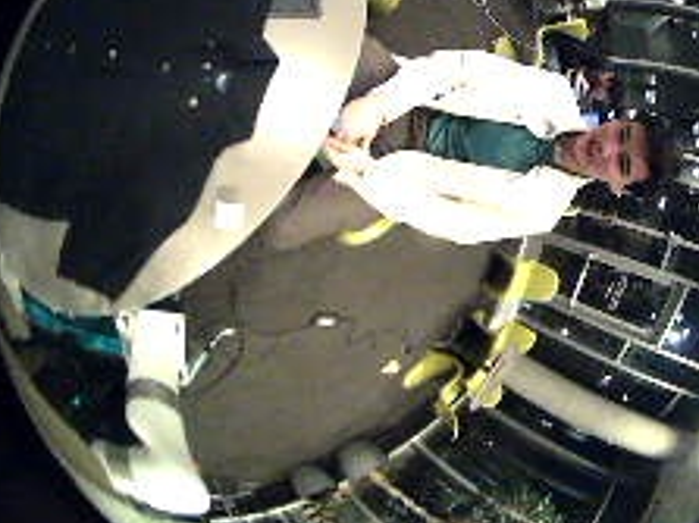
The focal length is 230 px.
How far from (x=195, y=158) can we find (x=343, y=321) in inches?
57.26

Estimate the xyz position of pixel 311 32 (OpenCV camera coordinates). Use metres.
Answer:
(-0.078, -0.334, 0.252)

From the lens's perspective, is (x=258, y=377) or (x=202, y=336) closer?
(x=202, y=336)

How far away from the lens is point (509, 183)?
1.480 ft

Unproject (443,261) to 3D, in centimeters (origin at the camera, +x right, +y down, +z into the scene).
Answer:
(79.6, 2.0, 192.2)

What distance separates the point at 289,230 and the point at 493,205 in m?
0.50

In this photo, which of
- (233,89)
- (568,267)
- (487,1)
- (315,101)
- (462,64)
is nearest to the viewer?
(233,89)

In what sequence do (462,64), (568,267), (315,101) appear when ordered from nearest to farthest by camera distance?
(315,101)
(462,64)
(568,267)

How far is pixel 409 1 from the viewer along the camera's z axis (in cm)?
79.8

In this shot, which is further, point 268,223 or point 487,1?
point 487,1

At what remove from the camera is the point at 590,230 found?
103.78 inches

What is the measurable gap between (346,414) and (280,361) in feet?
3.67

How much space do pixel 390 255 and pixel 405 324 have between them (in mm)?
746

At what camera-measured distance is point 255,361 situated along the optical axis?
4.631ft

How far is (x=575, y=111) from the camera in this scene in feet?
1.10

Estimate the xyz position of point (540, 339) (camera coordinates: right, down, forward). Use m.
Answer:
(3.562, 1.751, 3.622)

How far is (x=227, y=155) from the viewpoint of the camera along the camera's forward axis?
0.29 m

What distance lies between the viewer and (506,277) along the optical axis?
226.9 centimetres

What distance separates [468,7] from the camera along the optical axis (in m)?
0.92

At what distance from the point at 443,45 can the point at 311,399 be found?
274.9cm

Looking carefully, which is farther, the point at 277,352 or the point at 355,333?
the point at 355,333

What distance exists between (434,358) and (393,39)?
280.5cm

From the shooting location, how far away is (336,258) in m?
1.39
